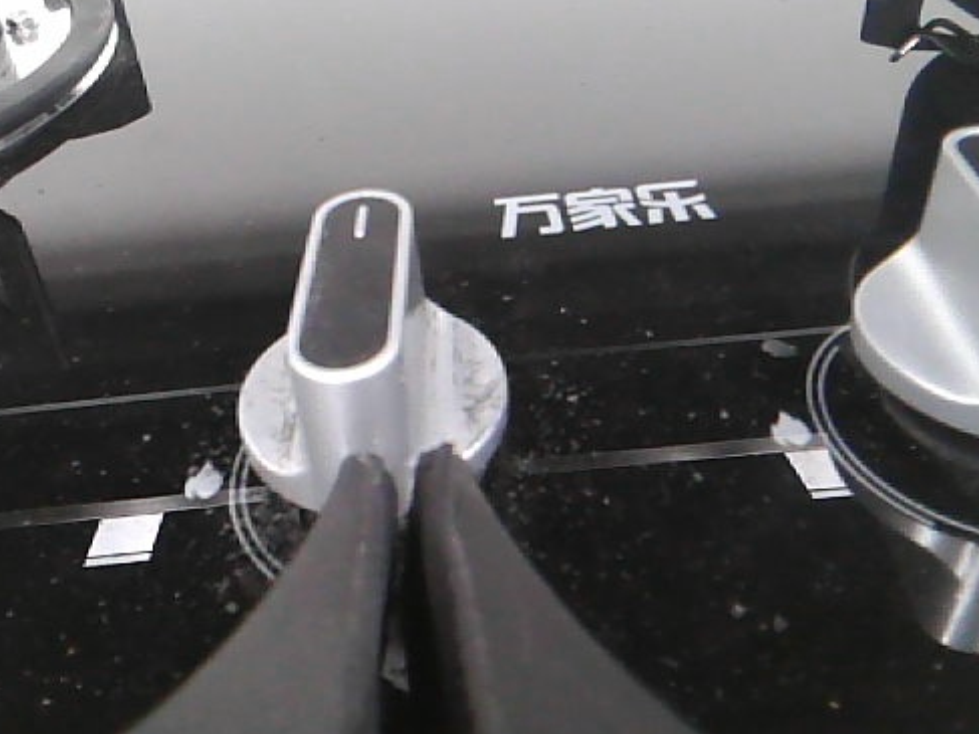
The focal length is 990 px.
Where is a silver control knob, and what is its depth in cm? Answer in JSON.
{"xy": [374, 373], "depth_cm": 13.6}
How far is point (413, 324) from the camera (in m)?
0.152
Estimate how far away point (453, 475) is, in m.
0.105
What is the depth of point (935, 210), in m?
0.158
